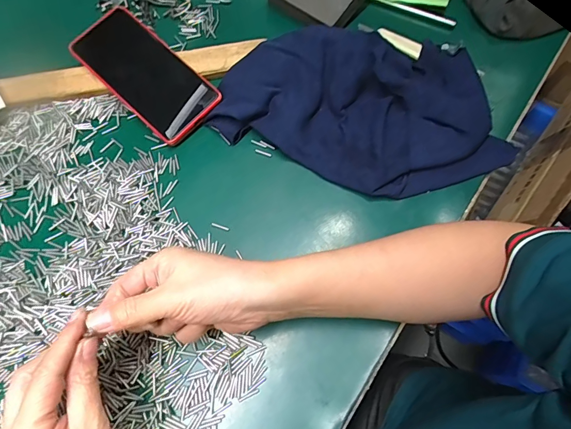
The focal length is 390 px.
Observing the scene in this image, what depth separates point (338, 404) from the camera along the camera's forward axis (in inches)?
12.13

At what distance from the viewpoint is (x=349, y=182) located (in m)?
0.37

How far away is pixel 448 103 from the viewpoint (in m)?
0.38

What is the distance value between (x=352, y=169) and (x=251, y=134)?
111mm

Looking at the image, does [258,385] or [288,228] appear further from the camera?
[288,228]

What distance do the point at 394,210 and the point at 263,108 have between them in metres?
0.16

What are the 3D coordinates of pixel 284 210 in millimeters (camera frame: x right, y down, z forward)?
(-1, -4, 370)

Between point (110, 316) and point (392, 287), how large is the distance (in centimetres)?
19.5

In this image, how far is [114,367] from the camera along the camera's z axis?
0.32 m

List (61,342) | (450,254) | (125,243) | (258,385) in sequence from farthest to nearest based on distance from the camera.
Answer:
1. (125,243)
2. (258,385)
3. (450,254)
4. (61,342)

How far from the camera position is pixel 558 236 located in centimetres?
26.9

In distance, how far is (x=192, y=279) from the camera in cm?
26.2

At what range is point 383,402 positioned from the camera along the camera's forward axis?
1.454 feet

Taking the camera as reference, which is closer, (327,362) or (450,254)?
(450,254)

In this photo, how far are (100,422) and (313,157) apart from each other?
0.893 ft

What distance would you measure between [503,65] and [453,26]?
3.72 inches

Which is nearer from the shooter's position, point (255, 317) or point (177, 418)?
point (255, 317)

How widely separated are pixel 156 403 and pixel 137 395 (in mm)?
18

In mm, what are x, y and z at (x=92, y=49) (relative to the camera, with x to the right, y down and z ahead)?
(-206, -176, 414)

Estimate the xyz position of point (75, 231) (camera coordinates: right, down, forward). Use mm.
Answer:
(-198, 16, 366)

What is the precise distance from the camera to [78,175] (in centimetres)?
38.6

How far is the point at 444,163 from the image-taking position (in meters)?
0.38

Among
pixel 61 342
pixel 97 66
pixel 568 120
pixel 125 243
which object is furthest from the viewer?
pixel 568 120
